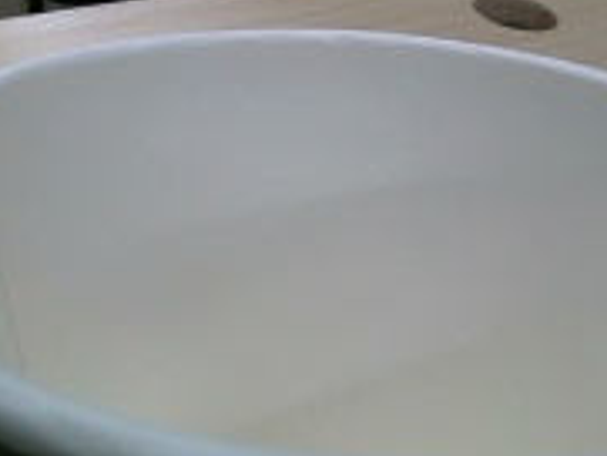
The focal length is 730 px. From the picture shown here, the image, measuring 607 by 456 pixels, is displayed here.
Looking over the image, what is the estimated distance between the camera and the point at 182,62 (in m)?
0.102

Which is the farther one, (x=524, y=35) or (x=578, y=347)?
(x=524, y=35)

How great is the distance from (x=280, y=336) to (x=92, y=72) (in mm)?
49

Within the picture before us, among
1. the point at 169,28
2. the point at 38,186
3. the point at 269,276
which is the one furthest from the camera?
the point at 169,28

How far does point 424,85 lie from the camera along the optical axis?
4.25 inches

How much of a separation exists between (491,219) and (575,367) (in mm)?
23

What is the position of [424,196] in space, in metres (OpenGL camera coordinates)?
(0.018, 0.005, -0.112)

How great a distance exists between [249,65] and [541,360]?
58 mm

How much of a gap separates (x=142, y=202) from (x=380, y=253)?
0.038 meters

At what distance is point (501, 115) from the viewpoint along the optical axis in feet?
0.342

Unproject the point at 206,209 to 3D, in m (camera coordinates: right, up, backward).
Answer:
(-0.015, 0.003, -0.107)

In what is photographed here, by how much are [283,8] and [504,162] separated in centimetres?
31.8

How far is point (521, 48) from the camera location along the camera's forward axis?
15.76 inches

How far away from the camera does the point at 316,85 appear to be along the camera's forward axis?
0.108 meters

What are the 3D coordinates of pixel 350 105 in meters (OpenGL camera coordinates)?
(0.007, 0.018, -0.110)

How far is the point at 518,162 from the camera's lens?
104 millimetres

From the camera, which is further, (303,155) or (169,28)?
(169,28)

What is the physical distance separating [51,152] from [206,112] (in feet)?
0.076

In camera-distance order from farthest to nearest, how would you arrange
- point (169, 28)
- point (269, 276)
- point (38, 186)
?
point (169, 28)
point (269, 276)
point (38, 186)

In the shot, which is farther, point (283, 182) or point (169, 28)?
point (169, 28)

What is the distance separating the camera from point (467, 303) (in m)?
0.110

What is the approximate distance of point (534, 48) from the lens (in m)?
0.402

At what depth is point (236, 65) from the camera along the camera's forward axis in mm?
105
